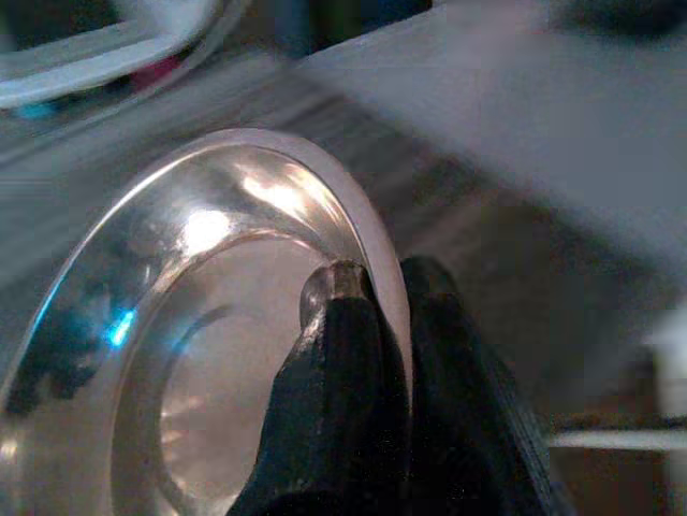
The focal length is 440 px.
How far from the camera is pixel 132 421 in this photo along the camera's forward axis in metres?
0.154

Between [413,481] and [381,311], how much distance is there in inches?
1.04

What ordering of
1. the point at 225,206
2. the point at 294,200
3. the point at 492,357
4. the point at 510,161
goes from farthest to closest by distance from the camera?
the point at 510,161 → the point at 225,206 → the point at 294,200 → the point at 492,357

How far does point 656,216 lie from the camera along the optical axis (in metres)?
0.188

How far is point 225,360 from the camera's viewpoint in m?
0.145

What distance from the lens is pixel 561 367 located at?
0.486 ft

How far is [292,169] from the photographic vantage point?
0.110 m

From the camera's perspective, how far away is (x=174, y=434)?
0.479ft

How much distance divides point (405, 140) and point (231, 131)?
0.167 metres

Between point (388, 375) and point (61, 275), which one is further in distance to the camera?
point (61, 275)

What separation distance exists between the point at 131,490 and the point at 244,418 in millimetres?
46

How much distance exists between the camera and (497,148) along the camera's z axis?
0.813ft

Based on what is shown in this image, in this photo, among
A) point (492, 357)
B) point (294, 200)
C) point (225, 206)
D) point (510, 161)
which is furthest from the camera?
point (510, 161)

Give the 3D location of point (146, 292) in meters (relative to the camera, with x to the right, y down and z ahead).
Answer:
(-0.075, 0.015, 0.165)

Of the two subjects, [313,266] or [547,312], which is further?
[547,312]

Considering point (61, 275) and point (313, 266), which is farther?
point (61, 275)

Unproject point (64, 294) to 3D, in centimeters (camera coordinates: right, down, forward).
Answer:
(-10.2, 1.5, 15.9)

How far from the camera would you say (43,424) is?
148 millimetres

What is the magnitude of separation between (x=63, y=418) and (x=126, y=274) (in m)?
0.053

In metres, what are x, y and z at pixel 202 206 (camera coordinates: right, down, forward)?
(-0.049, -0.016, 0.150)

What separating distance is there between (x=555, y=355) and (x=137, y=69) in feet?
1.195

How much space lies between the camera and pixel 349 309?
7.0 cm

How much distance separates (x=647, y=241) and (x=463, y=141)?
4.56 inches
